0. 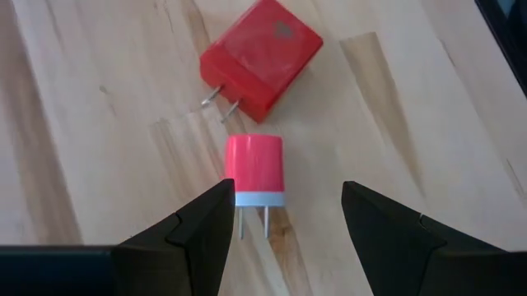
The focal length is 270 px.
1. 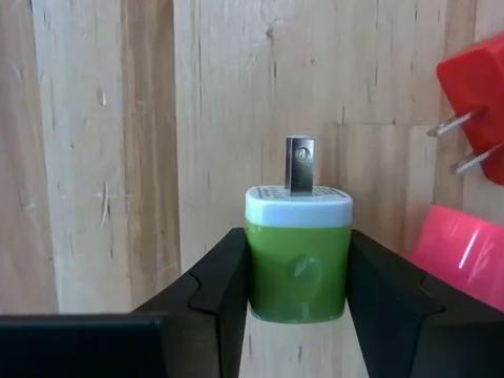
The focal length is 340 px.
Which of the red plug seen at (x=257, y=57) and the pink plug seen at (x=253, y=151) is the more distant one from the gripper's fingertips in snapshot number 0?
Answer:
The red plug
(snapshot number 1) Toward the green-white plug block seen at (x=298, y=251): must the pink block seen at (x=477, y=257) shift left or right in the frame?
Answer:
Left
